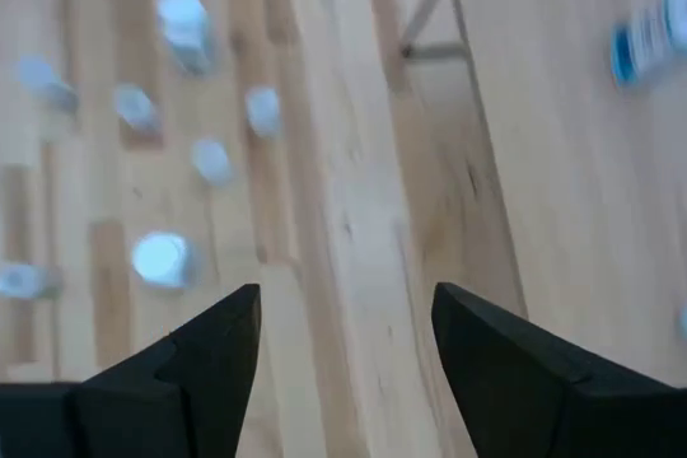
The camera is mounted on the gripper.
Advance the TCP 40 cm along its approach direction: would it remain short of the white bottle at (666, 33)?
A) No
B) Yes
A) No
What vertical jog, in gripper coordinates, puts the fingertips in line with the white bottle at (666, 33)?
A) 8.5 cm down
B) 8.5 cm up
B) 8.5 cm up
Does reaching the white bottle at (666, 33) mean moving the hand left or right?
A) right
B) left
A) right
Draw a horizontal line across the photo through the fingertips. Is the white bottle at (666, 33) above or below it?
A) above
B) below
A) above
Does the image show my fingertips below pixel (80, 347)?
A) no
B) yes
A) no
